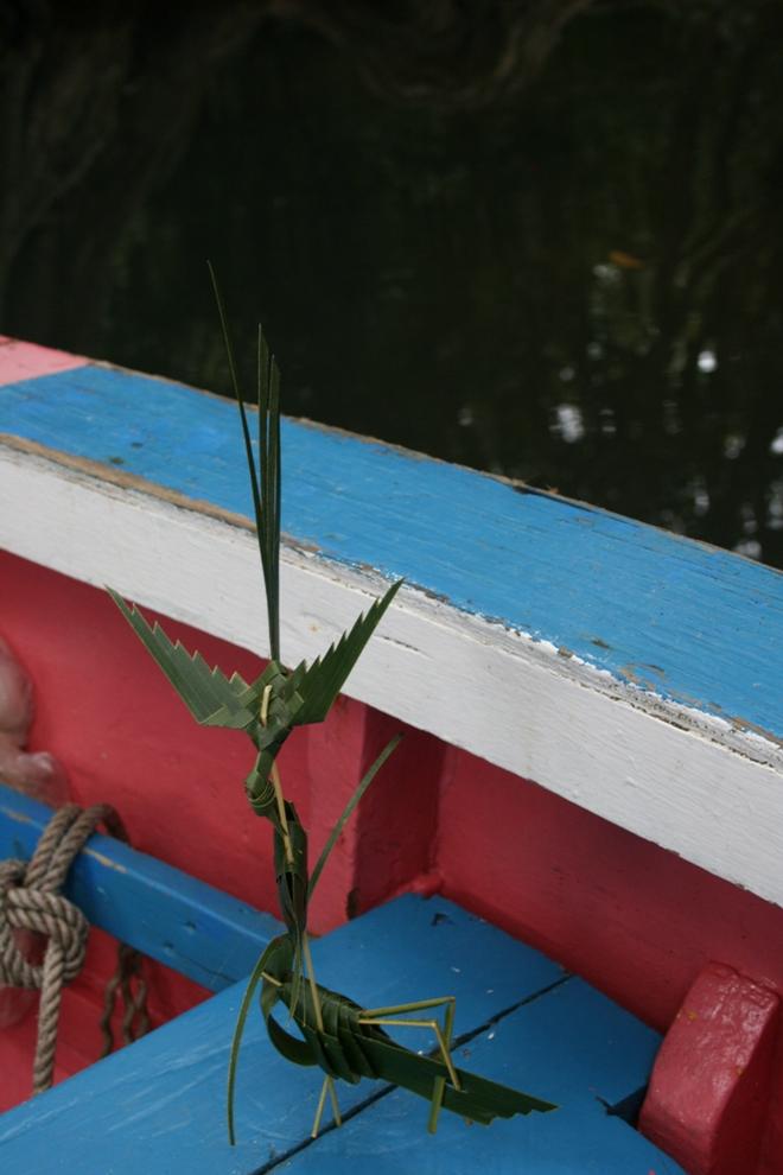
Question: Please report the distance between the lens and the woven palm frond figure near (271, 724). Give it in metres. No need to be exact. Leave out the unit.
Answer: 1.01

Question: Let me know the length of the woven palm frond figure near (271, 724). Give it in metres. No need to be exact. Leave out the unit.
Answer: 0.41

